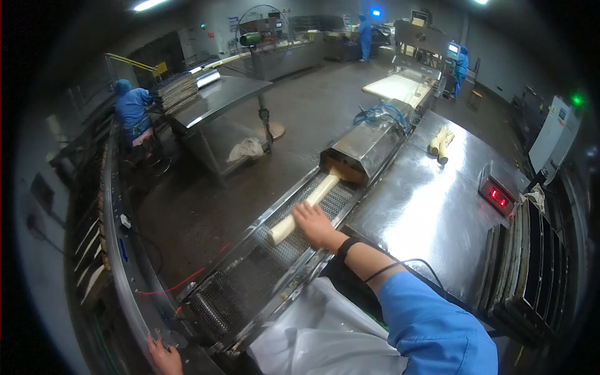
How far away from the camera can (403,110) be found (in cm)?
89.1

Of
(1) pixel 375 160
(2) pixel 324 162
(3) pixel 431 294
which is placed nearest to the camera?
(3) pixel 431 294

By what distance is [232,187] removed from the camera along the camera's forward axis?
1719 mm

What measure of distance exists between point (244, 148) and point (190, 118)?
666 mm

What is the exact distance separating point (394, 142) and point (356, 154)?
0.843ft

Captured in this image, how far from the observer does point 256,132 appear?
1990 mm

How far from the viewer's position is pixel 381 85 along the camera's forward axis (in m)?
1.278

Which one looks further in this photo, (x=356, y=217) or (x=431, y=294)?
(x=356, y=217)

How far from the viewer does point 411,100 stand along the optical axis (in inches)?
45.22

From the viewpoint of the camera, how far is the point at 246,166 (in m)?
1.754

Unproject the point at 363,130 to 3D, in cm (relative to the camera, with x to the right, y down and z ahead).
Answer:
(23.4, -26.8, 74.4)

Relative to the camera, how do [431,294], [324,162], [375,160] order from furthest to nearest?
[324,162] → [375,160] → [431,294]

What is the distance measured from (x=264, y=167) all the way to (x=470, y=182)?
1.691 metres

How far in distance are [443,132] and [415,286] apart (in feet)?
3.414

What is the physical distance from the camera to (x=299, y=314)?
1.926 ft

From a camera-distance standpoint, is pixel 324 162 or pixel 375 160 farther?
pixel 324 162

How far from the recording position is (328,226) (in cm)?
54.3

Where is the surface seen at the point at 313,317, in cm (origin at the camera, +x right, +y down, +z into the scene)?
(1.9, 40.2, 54.3)

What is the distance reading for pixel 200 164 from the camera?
5.746 ft

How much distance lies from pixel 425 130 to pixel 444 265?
813mm

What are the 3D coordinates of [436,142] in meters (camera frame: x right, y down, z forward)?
(0.687, -0.281, 0.829)

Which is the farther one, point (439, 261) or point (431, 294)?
point (439, 261)

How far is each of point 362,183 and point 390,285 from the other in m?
0.442
